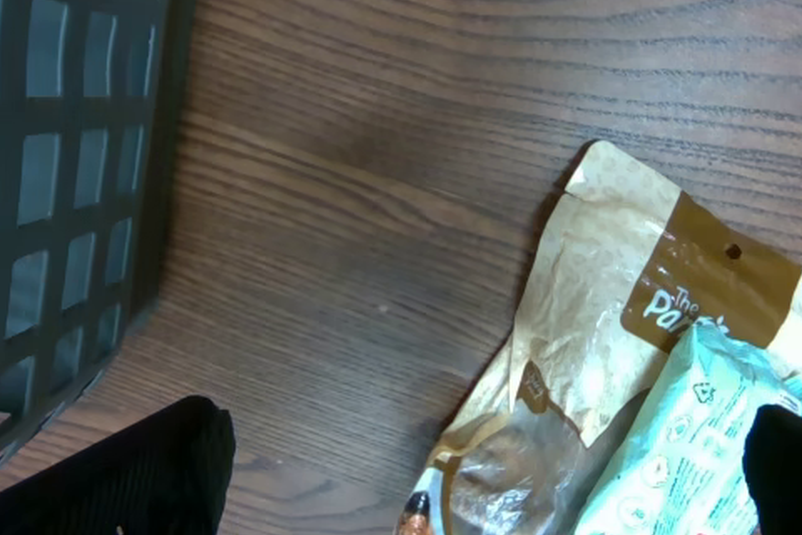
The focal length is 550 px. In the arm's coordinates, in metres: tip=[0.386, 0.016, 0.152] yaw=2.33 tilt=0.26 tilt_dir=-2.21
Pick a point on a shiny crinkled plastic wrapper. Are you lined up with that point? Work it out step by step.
Shiny crinkled plastic wrapper: at (644, 270)
Spot straight below the gripper: (494, 244)
Error right in the image ~ 0.060 m
Error up in the image ~ -0.003 m
Image right, in the arm's axes = (cos(yaw), sin(yaw)) = (cos(2.33), sin(2.33)) = (-0.688, 0.725)
Image up, in the arm's axes = (-sin(yaw), cos(yaw)) = (-0.725, -0.688)
Move = error right * image right + error up * image up = 0.060 * (-0.688, 0.725) + (-0.003) * (-0.725, -0.688) = (-0.039, 0.046) m
Target = tip + move = (0.386, 0.016) + (-0.039, 0.046) = (0.347, 0.062) m
Length of the move = sqrt((-0.039)**2 + 0.046**2) = 0.060 m
Lined up (within 0.02 m)? 0.060 >= 0.02, so no
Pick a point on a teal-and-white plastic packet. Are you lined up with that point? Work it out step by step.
Teal-and-white plastic packet: at (670, 487)
Spot straight below the gripper: (494, 244)
Error right in the image ~ 0.072 m
Error up in the image ~ -0.087 m
Image right, in the arm's axes = (cos(yaw), sin(yaw)) = (cos(2.33), sin(2.33)) = (-0.688, 0.725)
Image up, in the arm's axes = (-sin(yaw), cos(yaw)) = (-0.725, -0.688)
Move = error right * image right + error up * image up = 0.072 * (-0.688, 0.725) + (-0.087) * (-0.725, -0.688) = (0.014, 0.112) m
Target = tip + move = (0.386, 0.016) + (0.014, 0.112) = (0.400, 0.128) m
Length of the move = sqrt(0.014**2 + 0.112**2) = 0.113 m
Lined up (within 0.02 m)? 0.113 >= 0.02, so no
